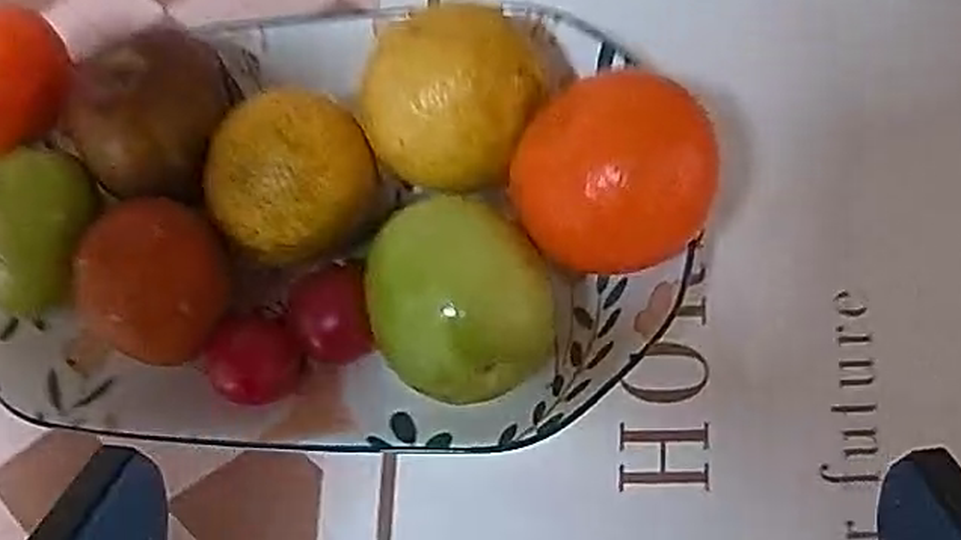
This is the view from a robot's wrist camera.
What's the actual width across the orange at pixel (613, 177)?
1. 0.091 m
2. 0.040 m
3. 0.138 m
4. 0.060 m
4
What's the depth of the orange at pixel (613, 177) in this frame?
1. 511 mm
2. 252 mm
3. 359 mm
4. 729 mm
2
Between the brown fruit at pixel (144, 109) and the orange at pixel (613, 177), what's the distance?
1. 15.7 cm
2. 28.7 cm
1
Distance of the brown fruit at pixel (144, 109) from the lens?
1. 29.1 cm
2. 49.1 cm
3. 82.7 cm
1
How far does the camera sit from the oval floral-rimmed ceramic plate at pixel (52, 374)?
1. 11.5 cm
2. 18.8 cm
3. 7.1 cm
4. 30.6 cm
4
